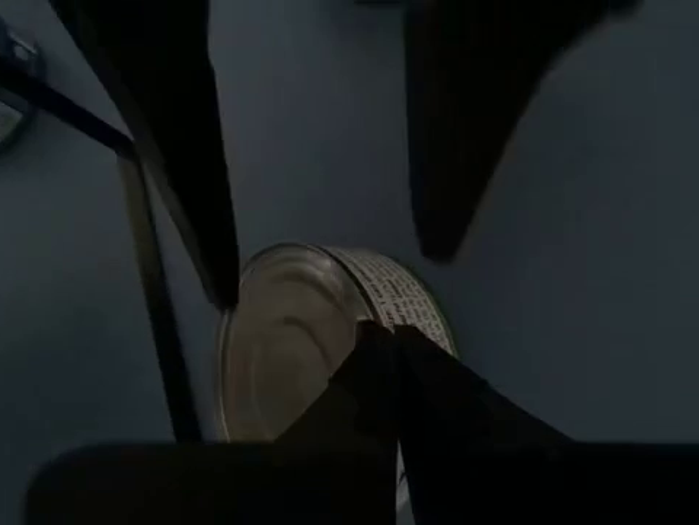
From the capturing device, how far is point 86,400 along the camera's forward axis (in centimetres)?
21.1

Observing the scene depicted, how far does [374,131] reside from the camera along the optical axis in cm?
20.1

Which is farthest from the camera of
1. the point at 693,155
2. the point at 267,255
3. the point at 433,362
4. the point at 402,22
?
the point at 402,22

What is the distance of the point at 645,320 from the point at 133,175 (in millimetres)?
227

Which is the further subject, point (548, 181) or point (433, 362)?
point (548, 181)

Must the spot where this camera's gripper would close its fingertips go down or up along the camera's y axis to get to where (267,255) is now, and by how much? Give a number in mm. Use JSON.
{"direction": "up", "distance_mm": 22}

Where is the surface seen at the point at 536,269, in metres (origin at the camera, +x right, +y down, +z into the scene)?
(0.069, 0.002, 0.171)

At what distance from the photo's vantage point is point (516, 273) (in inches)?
6.80

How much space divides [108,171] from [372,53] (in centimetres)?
14.1

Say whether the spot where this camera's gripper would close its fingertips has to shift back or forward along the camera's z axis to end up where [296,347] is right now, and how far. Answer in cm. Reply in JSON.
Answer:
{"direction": "forward", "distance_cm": 2.4}

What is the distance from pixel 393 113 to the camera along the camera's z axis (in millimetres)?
200

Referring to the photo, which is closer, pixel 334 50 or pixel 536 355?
pixel 536 355

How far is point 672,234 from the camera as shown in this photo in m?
0.162

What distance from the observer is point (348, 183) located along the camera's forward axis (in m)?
0.199

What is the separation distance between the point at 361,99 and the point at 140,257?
12.4 centimetres

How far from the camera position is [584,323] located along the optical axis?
16.3cm

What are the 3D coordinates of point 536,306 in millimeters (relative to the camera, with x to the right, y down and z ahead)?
(68, 16, 168)

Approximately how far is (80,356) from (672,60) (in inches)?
10.85

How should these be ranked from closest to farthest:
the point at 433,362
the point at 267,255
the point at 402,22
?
the point at 433,362 → the point at 267,255 → the point at 402,22

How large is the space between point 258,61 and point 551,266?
0.162m

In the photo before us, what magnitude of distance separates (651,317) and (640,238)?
0.091 ft

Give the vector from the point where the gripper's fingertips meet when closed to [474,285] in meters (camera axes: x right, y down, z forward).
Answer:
(0.035, -0.012, 0.067)

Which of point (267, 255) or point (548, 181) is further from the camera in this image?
point (548, 181)

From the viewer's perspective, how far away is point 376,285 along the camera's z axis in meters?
0.123

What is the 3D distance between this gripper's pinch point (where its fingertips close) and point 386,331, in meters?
0.011

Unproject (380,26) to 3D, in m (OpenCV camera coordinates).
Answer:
(0.014, -0.106, 0.211)

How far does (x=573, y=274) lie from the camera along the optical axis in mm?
167
